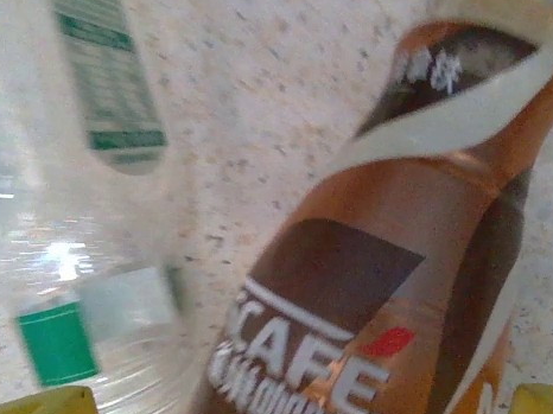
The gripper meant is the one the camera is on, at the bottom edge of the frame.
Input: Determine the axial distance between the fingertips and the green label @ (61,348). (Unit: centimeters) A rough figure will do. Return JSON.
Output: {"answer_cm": 2}
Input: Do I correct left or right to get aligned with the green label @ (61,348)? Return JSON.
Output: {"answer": "left"}
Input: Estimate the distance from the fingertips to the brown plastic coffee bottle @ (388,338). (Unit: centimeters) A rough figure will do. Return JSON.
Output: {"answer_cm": 3}
